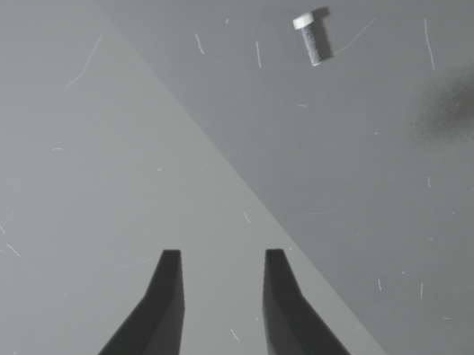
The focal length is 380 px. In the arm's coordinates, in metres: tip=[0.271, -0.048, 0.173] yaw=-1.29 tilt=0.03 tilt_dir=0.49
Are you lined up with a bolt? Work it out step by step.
Bolt: at (308, 36)
Spot straight below the gripper: (223, 174)
Gap right in the picture: about 0.034 m
Gap up in the picture: about 0.062 m
Picture right, in the arm's axes = (cos(yaw), sin(yaw)) = (cos(-1.29), sin(-1.29)) = (0.277, -0.961)
Picture up, in the arm's axes = (-sin(yaw), cos(yaw)) = (0.961, 0.277)
Move = gap right * picture right + gap up * picture up = 0.034 * (0.277, -0.961) + 0.062 * (0.961, 0.277) = (0.069, -0.015) m
New position = tip + move = (0.271, -0.048) + (0.069, -0.015) = (0.340, -0.063) m
Distance to move = sqrt(0.069^2 + (-0.015)^2) = 0.071 m
Lined up (within 0.02 m)? 0.071 >= 0.02, so no
